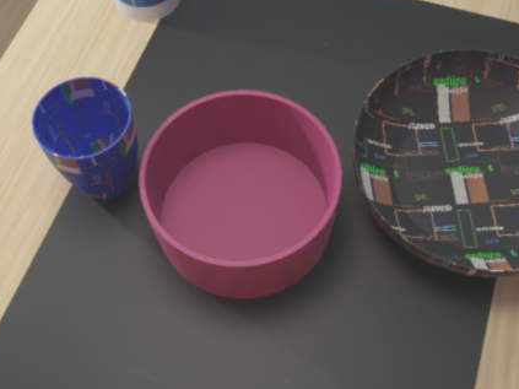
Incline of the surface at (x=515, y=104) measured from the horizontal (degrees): 36
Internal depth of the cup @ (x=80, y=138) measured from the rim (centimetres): 6.9
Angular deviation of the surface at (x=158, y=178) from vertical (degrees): 2
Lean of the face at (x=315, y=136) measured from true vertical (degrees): 2
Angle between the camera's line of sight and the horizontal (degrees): 62
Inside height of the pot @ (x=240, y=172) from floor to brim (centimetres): 5.4
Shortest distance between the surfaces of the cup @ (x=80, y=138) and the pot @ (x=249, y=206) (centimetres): 1.1
